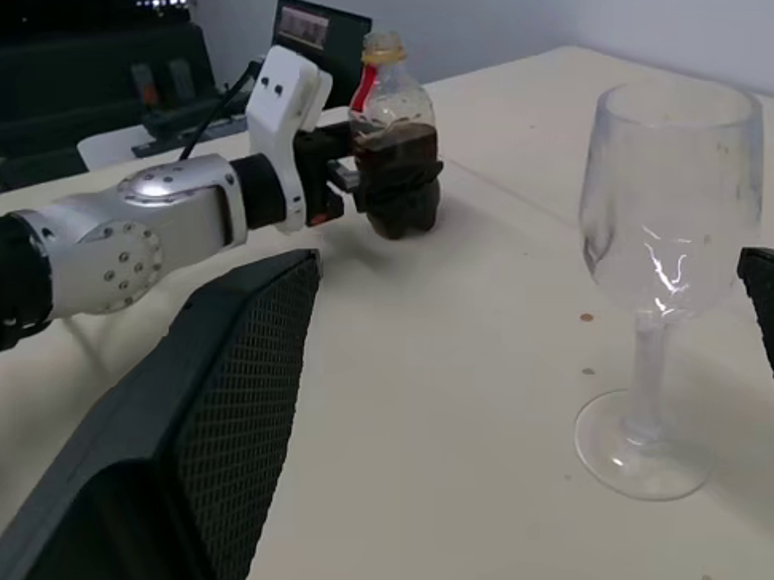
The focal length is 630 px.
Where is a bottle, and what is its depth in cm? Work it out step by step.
Location: (395, 133)
Opposite edges: (383, 34), (405, 234)
Apparent size = √((405 - 383)² + (234 - 34)²) = 201 px
Real size ≈ 14.9 cm
Distance from the camera = focal length × real size / apparent size = 630 × 14.9 / 201 = 46.7 cm
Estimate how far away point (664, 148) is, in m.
0.202
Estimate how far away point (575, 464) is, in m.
0.301
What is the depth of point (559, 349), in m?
0.369
